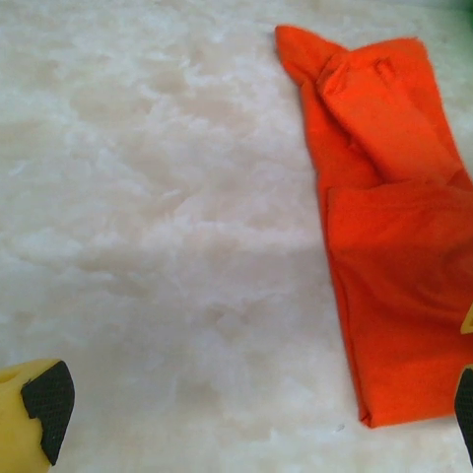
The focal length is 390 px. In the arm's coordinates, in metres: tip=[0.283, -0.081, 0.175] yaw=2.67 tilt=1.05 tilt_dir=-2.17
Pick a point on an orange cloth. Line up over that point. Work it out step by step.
Orange cloth: pixel (415, 240)
Where the gripper would land: (202, 445)
Gap right in the image: about 0.163 m
Gap up in the image: about 0.157 m
Image right, in the arm's axes = (cos(yaw), sin(yaw)) = (cos(2.67), sin(2.67)) = (-0.891, 0.454)
Image up, in the arm's axes = (-sin(yaw), cos(yaw)) = (-0.454, -0.891)
Move = gap right * image right + gap up * image up = 0.163 * (-0.891, 0.454) + 0.157 * (-0.454, -0.891) = (-0.217, -0.066) m
Target = tip + move = (0.283, -0.081) + (-0.217, -0.066) = (0.066, -0.147) m
Distance to move = sqrt((-0.217)^2 + (-0.066)^2) = 0.227 m
Lined up already (within 0.02 m)? 0.227 >= 0.02, so no
